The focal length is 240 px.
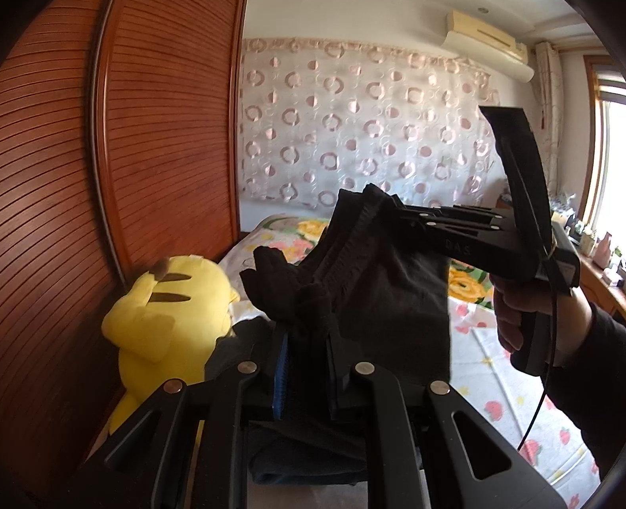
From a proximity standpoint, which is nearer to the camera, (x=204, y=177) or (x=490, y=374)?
(x=490, y=374)

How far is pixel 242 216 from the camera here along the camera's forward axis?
2.235 meters

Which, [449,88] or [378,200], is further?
[449,88]

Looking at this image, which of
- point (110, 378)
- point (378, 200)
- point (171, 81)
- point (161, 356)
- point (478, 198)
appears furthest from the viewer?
point (478, 198)

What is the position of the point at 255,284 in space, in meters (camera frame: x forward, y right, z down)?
(0.133, -0.031, 0.016)

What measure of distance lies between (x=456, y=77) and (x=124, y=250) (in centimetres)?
240.4

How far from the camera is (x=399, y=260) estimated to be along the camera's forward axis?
21.7 cm

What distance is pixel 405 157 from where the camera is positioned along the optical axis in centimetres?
182.2

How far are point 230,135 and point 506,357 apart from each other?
1.229 metres

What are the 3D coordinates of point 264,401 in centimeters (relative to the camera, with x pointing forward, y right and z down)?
(6.3, -1.4, 4.3)

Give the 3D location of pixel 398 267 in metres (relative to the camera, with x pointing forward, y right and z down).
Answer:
(0.208, 0.075, 0.011)

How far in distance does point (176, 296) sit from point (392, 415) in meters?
0.518

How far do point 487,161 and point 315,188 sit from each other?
158.9 centimetres

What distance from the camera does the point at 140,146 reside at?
0.500m

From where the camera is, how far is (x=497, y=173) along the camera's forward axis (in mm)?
1697

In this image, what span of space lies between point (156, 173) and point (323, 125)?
153.6cm

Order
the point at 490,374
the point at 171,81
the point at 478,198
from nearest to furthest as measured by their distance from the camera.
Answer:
the point at 490,374 → the point at 171,81 → the point at 478,198

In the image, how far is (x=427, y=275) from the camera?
0.209m

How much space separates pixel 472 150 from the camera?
5.443 feet

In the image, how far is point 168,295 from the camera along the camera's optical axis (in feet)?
1.517

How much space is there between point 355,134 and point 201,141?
1.364 m

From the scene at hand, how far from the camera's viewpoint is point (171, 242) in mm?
721

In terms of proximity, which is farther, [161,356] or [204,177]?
[204,177]
